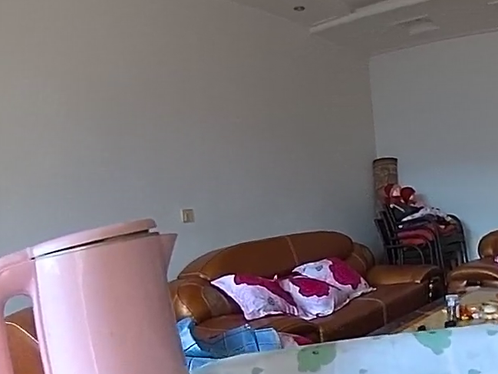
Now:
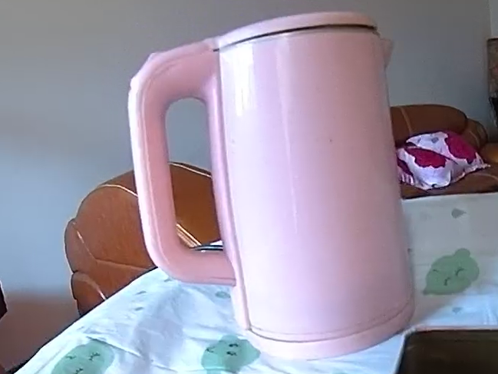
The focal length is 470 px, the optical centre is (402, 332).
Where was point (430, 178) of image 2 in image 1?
[314, 307]
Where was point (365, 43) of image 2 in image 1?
[145, 248]
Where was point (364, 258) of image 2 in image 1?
out of view
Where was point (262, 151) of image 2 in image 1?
[68, 343]
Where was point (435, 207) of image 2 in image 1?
[238, 367]
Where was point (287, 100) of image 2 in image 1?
[81, 303]
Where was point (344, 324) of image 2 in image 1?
out of view
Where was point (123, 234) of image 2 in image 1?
[20, 371]
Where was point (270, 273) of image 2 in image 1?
out of view
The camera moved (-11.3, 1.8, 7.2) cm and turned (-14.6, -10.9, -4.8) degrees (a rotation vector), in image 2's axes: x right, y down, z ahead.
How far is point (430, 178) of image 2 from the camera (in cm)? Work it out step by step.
Match in image 1: (314, 307)
Lens distortion: too large to triangulate
Depth ≈ 257.1 cm
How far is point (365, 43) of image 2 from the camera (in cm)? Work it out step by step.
Match in image 1: (145, 248)
Lens distortion: too large to triangulate
Depth ≈ 25.9 cm
